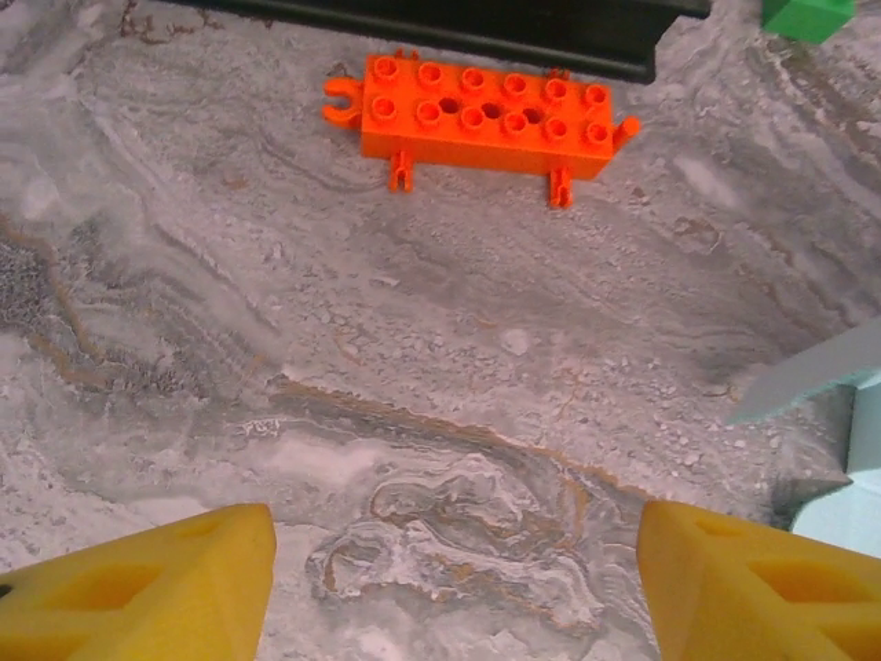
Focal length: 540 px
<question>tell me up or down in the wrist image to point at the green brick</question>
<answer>The answer is up.</answer>
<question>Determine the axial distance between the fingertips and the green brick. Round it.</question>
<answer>About 0.22 meters, forward only.</answer>
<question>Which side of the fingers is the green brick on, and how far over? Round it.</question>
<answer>Approximately 0.16 meters to the right.</answer>
